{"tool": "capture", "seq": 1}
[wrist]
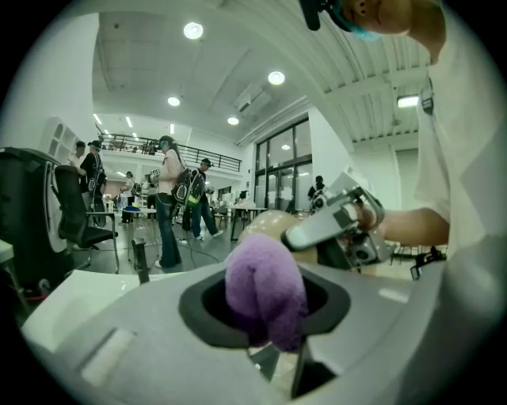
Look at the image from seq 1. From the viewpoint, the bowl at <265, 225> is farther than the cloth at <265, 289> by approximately 0.07 m.
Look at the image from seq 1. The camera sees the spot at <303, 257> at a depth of 0.12 m.
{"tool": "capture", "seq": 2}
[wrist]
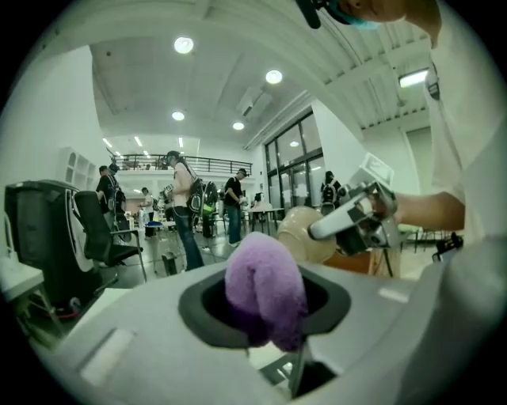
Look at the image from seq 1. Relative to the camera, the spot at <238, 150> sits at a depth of 6.90 m.
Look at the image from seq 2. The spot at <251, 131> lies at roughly 6.37 m from the camera.
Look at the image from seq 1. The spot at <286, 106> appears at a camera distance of 4.02 m.
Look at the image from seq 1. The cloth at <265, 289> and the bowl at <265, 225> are 0.08 m apart.
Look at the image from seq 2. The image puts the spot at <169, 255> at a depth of 0.34 m.
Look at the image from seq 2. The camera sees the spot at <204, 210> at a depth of 1.25 m.
